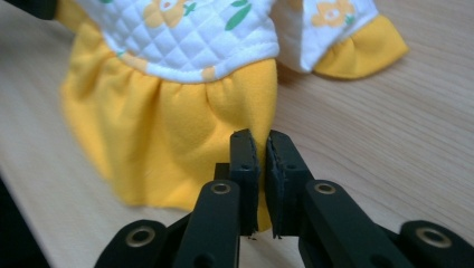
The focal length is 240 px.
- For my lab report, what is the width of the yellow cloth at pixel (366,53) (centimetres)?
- Just about 2.8 centimetres.
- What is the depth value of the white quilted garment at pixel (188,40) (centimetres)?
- It's 12.3 centimetres away.
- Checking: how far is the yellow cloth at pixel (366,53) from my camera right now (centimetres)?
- Looks like 16.2 centimetres.
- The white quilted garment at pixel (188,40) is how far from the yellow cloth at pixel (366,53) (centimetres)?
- Somewhere around 11.8 centimetres.
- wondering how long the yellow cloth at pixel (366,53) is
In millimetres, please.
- Estimated 54 millimetres.
